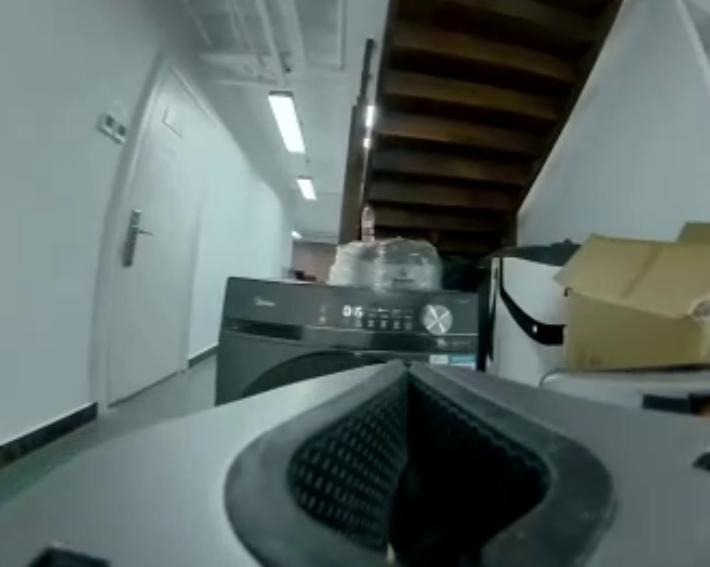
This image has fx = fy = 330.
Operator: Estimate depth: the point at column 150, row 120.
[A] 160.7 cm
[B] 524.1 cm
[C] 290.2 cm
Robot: A
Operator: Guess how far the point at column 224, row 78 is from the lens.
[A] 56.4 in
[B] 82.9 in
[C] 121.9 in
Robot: B
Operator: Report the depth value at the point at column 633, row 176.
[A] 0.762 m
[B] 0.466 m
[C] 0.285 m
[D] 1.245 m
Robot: D
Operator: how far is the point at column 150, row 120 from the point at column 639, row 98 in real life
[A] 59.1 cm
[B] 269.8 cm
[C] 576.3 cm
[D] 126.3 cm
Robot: B
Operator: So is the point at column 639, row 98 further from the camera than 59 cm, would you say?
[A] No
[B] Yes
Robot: B
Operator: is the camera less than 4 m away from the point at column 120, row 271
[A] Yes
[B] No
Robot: A
